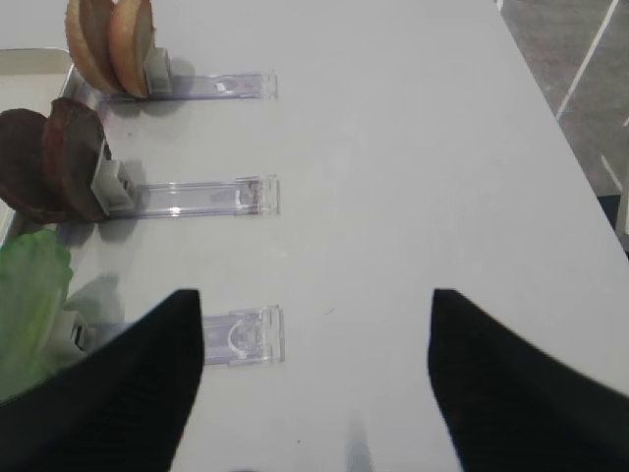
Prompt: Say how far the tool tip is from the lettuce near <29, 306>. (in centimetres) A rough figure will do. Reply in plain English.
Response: My estimate: 23 centimetres.

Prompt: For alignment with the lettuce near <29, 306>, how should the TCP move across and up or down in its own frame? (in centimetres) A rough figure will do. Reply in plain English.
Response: It's 16 centimetres left and 8 centimetres down.

